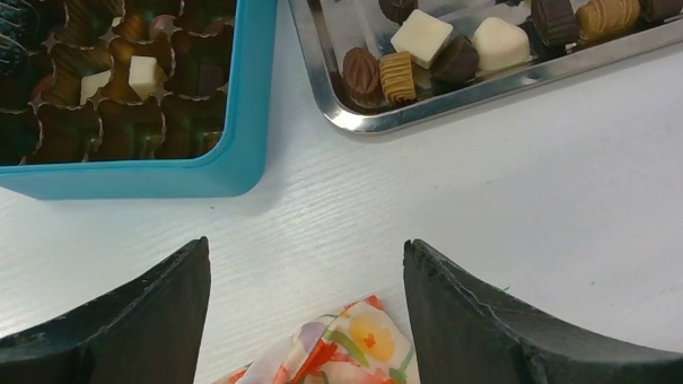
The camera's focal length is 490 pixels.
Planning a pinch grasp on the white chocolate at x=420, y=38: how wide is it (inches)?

1.1

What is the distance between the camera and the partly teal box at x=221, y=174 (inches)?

10.7

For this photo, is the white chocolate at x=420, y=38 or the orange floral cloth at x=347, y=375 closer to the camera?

orange floral cloth

